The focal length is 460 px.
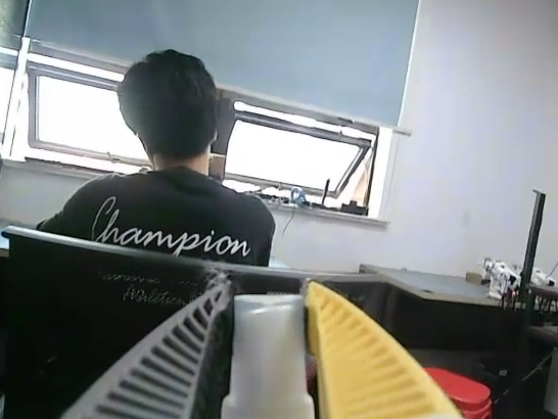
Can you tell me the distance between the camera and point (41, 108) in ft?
6.198

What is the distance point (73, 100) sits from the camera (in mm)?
1917

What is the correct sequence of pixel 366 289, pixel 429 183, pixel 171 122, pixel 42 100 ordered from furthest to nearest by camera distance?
pixel 429 183 > pixel 42 100 > pixel 171 122 > pixel 366 289

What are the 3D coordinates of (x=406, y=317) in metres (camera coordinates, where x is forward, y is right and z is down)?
(2.126, 0.583, 0.494)

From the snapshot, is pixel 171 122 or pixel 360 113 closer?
pixel 171 122

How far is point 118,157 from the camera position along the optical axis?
78.06 inches

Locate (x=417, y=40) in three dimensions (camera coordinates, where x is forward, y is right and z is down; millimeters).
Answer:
(2308, 699, -854)

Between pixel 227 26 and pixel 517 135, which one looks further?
pixel 517 135

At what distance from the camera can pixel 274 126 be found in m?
2.124

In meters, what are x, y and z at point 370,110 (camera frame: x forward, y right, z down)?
(2.145, 0.428, -0.462)

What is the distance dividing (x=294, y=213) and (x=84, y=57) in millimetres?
1114

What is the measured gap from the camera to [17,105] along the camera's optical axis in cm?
183.6

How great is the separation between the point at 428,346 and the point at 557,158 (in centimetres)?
129.5

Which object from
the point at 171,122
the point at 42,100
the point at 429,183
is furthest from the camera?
the point at 429,183

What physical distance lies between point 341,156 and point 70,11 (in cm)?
133.0

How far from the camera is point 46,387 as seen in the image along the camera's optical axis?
589 mm

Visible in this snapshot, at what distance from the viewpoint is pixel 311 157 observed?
2257 millimetres

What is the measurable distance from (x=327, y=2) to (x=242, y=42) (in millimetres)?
437

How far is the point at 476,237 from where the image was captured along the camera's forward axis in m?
2.457

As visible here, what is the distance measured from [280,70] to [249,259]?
131.7cm

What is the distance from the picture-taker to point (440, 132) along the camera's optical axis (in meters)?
2.375

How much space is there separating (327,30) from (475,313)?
1.502 meters

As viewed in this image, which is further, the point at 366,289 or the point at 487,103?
the point at 487,103
